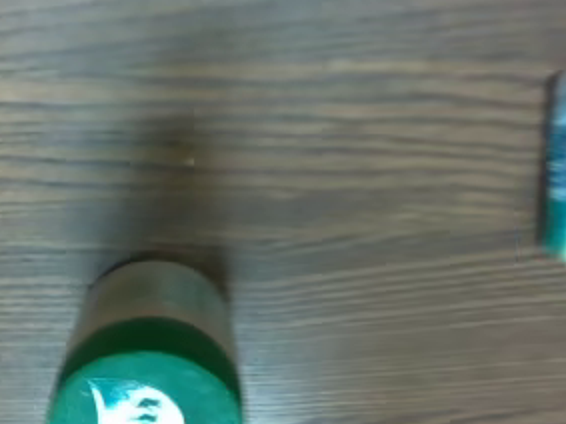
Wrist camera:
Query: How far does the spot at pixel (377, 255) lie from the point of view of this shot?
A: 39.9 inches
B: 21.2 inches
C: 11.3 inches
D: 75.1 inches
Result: C
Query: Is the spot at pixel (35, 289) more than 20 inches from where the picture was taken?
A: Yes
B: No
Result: B
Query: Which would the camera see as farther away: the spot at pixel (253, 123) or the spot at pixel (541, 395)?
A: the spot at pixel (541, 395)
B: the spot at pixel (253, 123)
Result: A
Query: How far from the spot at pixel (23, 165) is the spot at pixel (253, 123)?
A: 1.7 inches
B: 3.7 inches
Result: B
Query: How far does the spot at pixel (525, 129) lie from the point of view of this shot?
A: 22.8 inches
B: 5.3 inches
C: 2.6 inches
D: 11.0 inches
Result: D
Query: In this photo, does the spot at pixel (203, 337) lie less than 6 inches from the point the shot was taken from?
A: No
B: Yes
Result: A
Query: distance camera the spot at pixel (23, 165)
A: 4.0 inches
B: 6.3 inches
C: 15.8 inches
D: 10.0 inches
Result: D
